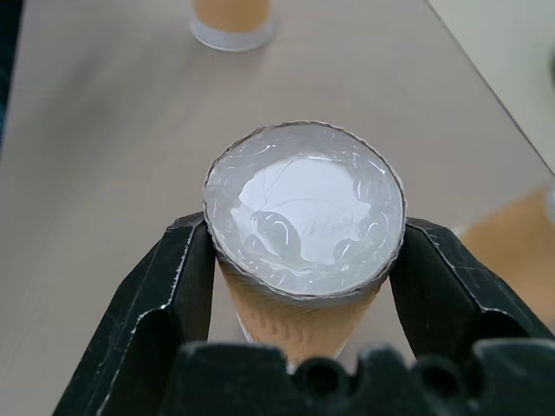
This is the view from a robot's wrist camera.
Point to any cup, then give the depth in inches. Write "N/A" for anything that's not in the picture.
(303, 209), 4 inches

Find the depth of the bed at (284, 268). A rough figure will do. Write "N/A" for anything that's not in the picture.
N/A

